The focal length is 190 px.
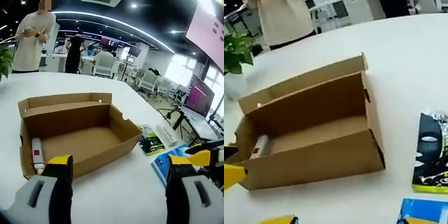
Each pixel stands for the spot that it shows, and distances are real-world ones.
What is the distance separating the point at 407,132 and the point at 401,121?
0.107ft

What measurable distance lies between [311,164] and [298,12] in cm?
115.1

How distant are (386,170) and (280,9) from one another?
1214 millimetres

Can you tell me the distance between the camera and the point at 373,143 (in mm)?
243

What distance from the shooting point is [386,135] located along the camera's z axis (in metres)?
0.329

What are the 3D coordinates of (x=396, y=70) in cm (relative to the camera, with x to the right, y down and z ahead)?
(15.6, -11.0, 47.9)

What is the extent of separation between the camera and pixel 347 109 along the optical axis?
1.282 feet

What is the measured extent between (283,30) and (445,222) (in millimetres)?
1313

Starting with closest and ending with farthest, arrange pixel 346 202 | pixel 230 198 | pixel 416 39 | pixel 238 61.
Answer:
1. pixel 346 202
2. pixel 230 198
3. pixel 416 39
4. pixel 238 61

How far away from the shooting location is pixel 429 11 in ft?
7.827

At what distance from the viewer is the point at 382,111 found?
38.1 centimetres

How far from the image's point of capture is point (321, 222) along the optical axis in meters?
0.249

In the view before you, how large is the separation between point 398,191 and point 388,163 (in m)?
0.051

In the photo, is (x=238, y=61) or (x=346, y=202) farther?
(x=238, y=61)

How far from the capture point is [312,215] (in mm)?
264

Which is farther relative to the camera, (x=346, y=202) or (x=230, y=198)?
(x=230, y=198)

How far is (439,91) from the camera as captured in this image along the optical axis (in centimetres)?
36.2

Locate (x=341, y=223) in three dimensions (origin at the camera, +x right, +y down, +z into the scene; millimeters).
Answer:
(7, 156, 237)

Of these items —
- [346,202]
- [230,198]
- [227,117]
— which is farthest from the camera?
[227,117]

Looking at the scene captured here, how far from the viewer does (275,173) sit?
0.983 feet

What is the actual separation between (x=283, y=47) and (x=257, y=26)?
193.68 inches

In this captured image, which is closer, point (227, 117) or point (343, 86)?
point (343, 86)

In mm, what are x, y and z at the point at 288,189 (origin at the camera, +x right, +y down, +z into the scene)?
(-87, 138, 320)
